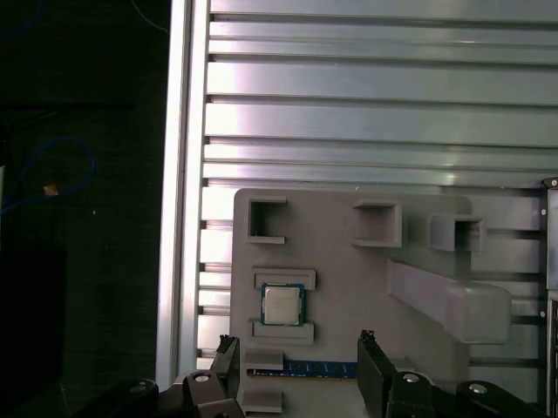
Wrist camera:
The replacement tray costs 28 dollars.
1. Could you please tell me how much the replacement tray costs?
The replacement tray costs 28 dollars.
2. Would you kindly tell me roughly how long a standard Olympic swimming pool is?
About 50 metres
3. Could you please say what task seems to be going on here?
Handling computer parts with a gripper
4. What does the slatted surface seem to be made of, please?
It seems to be made of metal, possibly aluminium.
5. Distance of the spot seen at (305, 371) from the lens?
29.2 centimetres
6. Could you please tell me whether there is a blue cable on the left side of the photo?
Yes, there is a blue cable on the left side.
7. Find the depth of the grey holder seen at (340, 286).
31.2 centimetres
